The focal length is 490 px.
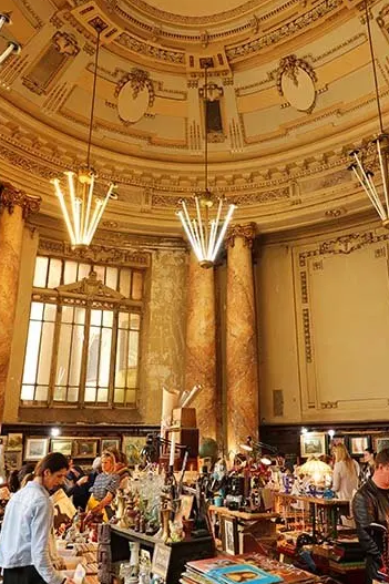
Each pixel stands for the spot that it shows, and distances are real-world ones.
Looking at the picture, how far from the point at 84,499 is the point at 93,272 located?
5.08 metres

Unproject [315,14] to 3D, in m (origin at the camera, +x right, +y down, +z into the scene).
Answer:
(2.28, -5.23, 8.91)

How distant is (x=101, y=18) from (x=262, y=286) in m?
6.39

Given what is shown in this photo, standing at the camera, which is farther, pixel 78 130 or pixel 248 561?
pixel 78 130

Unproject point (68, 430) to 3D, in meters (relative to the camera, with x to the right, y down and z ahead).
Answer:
(-2.36, 2.57, 9.39)

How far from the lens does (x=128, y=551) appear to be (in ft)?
10.8

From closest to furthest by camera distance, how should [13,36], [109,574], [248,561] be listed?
[248,561] < [109,574] < [13,36]

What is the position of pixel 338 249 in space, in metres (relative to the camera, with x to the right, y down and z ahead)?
(3.09, -0.92, 10.39)

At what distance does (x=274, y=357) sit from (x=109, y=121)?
246 inches

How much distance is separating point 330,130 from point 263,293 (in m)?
3.80

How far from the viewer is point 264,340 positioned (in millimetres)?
10928

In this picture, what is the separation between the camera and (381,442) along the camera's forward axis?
8.73 metres

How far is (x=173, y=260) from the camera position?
11.4 metres

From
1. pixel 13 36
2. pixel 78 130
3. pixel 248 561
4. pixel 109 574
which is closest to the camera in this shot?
pixel 248 561

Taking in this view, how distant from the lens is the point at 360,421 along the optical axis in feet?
30.3

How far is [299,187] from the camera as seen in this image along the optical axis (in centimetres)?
1042

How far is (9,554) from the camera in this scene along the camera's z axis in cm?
356

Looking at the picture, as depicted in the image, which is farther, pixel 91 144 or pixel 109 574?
pixel 91 144

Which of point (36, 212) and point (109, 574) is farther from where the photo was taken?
point (36, 212)

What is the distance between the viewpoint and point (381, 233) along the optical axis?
32.2ft

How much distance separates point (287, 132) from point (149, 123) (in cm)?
307

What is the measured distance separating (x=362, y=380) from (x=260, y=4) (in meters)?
7.49

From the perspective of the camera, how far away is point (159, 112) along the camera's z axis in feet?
35.2
